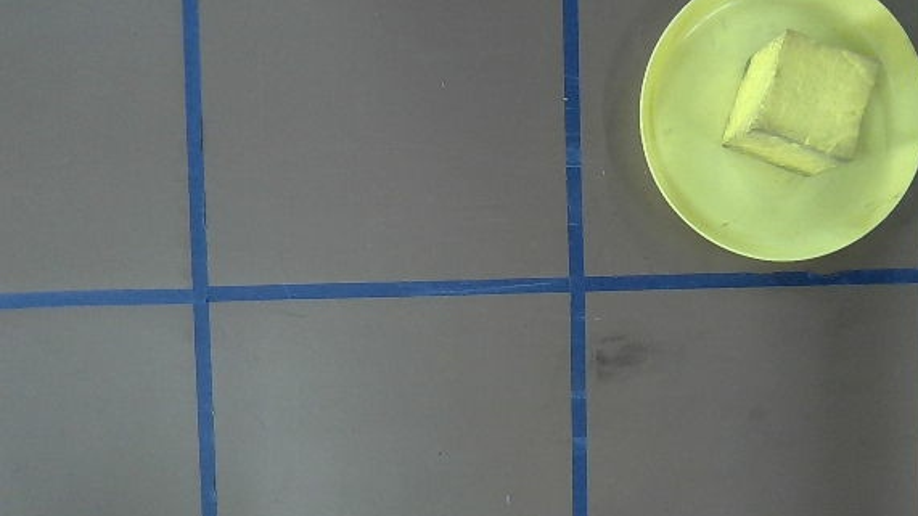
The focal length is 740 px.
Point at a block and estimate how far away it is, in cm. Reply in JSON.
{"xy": [806, 89], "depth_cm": 41.9}
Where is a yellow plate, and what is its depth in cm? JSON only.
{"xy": [759, 209], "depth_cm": 48.3}
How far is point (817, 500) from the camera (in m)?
0.50
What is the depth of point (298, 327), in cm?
48.1
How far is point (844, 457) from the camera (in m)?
0.50
